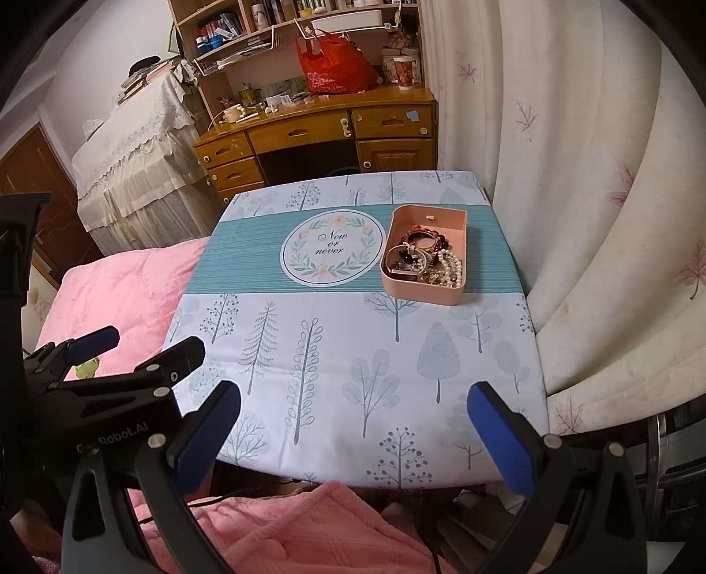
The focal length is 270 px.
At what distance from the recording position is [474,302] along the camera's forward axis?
0.391 m

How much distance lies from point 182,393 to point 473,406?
0.459 meters

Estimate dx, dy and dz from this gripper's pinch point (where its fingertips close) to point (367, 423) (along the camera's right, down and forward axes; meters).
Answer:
(0.016, 0.116, 0.194)

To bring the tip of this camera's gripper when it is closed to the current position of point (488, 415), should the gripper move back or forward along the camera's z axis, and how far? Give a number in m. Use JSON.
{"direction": "back", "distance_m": 0.036}

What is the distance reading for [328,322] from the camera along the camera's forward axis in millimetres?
415

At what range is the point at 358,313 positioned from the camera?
41.6 centimetres

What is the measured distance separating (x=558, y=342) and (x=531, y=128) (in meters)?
0.302

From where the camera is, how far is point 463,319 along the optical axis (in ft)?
1.246

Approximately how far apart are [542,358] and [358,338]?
27.7 cm

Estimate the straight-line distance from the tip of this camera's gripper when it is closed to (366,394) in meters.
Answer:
0.232

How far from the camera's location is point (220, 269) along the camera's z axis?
0.531m

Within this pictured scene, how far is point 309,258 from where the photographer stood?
1.633 ft

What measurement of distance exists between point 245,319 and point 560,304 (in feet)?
1.620

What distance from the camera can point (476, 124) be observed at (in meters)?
0.557

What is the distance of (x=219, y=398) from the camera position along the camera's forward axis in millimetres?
94

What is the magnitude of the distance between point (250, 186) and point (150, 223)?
80.4cm

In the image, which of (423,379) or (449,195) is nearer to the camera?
(423,379)

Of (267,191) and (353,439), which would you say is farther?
(267,191)

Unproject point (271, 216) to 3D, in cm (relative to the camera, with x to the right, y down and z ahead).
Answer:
(-19.7, -20.9, 59.9)

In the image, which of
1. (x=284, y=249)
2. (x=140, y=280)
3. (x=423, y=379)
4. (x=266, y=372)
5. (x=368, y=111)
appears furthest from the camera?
(x=368, y=111)

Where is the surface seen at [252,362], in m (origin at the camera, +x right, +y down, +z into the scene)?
(-0.159, 0.092, 0.397)

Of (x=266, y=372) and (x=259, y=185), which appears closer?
(x=266, y=372)

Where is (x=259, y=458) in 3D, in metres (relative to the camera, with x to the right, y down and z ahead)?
(-0.130, 0.211, 0.313)

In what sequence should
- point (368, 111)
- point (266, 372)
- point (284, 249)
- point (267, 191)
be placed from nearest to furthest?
point (266, 372) → point (284, 249) → point (267, 191) → point (368, 111)

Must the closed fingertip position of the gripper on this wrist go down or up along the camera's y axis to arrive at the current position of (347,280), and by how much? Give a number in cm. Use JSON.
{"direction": "up", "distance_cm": 7.6}

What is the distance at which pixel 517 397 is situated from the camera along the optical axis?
0.302m

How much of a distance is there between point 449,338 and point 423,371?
0.202 ft
